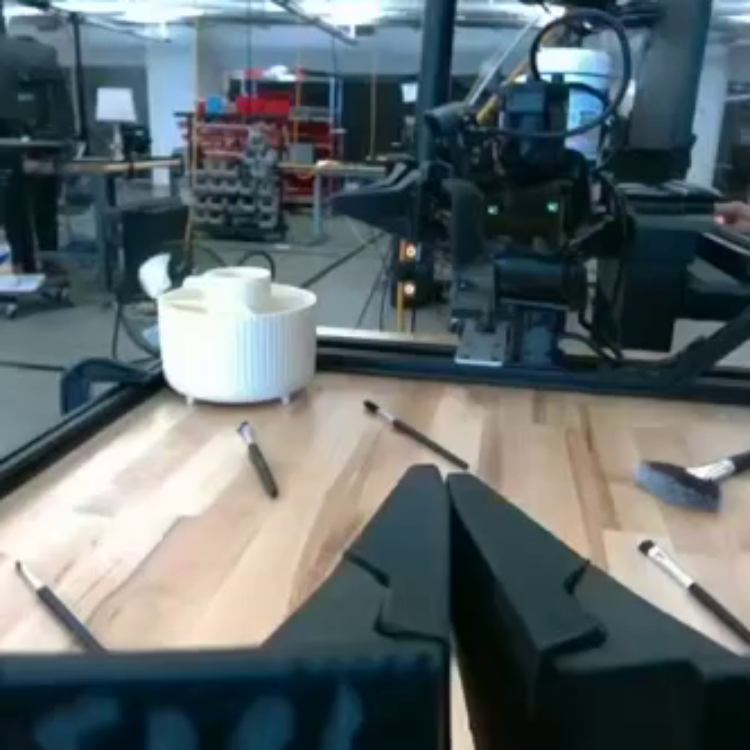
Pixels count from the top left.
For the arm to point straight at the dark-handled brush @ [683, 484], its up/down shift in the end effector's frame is 16.2 cm down.
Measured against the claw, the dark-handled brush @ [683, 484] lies right.
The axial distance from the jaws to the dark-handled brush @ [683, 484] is 30.4 cm.
